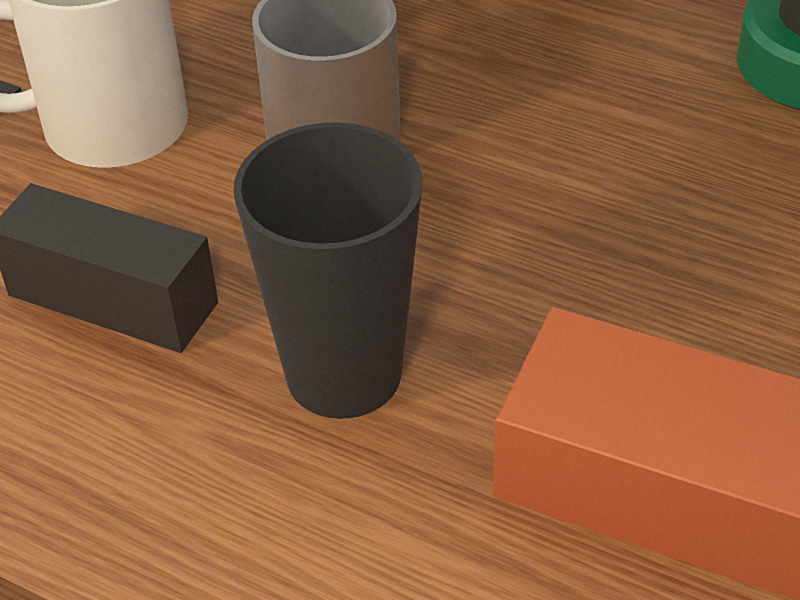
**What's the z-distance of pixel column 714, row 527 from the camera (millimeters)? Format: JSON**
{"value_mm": 541}

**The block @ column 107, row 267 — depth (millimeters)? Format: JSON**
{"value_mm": 626}

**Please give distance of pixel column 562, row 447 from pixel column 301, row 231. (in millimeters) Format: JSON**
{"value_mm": 148}

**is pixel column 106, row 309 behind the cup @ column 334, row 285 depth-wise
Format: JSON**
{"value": true}

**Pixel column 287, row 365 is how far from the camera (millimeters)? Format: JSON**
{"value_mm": 606}

